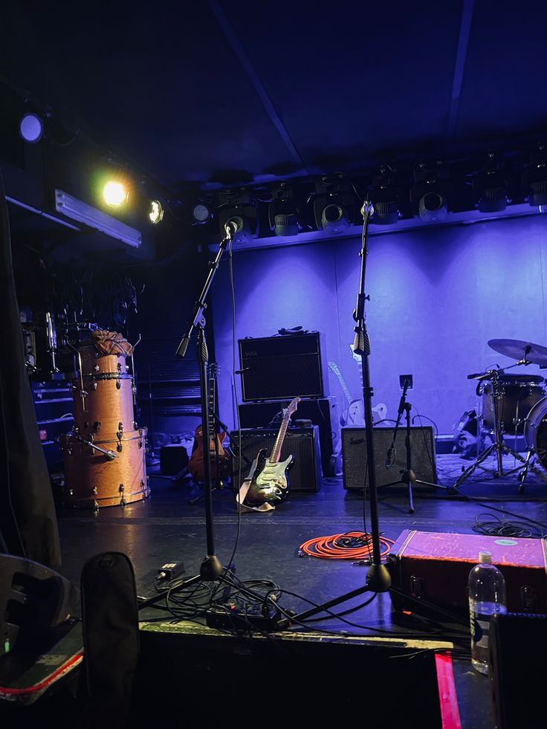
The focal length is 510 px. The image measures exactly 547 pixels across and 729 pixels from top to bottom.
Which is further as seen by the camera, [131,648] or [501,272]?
[501,272]

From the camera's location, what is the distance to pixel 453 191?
5.70m

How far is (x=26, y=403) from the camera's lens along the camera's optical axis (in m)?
2.15

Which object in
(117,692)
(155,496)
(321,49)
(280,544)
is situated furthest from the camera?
(155,496)

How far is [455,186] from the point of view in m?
5.98

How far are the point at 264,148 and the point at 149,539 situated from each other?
401 cm

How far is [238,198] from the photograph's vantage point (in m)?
6.16

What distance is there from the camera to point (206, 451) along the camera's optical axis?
2211mm

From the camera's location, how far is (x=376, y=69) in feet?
13.4

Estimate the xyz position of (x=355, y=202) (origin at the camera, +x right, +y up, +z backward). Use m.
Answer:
(0.98, 1.94, -6.12)

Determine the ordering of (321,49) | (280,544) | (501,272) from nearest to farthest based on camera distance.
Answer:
(280,544) < (321,49) < (501,272)

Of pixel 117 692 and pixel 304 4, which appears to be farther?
pixel 304 4

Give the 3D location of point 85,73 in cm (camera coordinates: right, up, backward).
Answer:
(-142, 220, -387)

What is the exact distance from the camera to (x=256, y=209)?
6172mm

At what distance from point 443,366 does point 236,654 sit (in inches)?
219

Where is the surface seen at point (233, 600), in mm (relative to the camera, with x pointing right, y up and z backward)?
(-171, -1011, -2195)

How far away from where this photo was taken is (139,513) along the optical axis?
4.23m

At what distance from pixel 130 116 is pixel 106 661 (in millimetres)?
4337

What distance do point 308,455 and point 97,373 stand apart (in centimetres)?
208

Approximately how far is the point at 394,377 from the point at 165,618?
204 inches

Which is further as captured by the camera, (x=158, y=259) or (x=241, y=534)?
(x=158, y=259)

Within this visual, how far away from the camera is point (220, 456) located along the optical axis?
4984 mm

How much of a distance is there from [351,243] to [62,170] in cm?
373
